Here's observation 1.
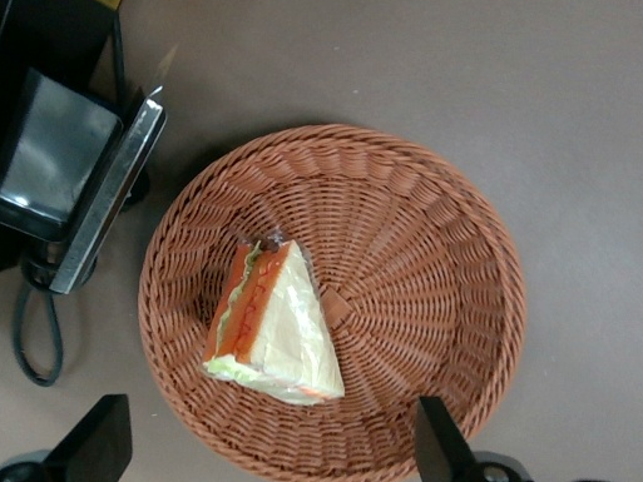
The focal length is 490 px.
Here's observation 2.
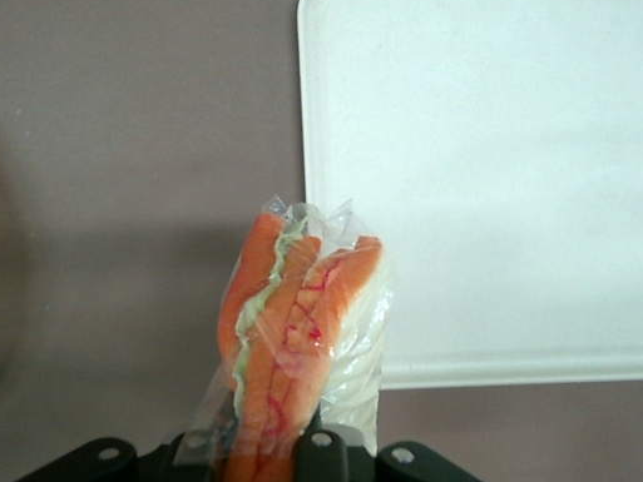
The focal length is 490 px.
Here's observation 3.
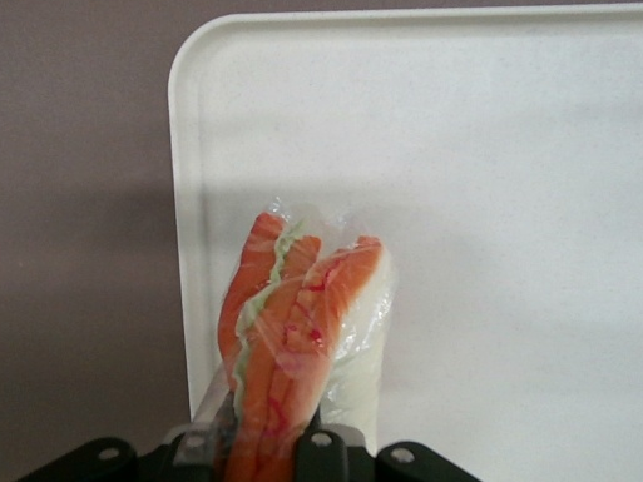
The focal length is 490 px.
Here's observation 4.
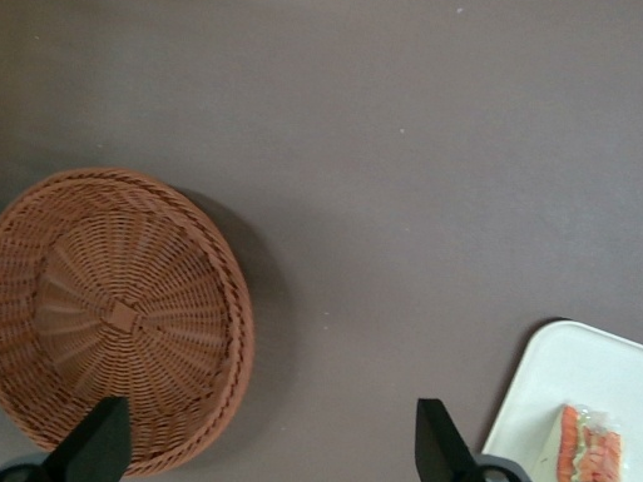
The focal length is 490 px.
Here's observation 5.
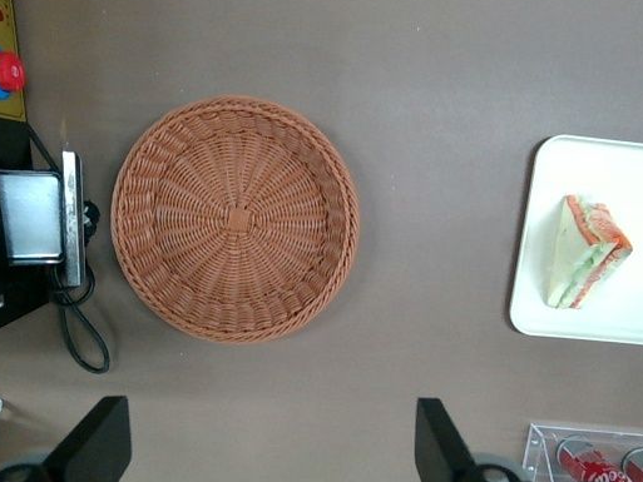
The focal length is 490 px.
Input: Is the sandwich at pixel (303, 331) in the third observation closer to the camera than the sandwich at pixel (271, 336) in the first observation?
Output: yes
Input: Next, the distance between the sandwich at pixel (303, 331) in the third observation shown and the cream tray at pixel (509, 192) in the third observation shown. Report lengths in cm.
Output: 14.0 centimeters
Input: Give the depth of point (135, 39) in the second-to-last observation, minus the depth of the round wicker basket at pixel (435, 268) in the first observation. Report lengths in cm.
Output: 7.8 centimeters
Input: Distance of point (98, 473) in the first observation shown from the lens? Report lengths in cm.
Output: 12.4 centimeters
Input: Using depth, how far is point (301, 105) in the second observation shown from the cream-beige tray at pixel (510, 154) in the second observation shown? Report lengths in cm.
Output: 13.3 centimeters
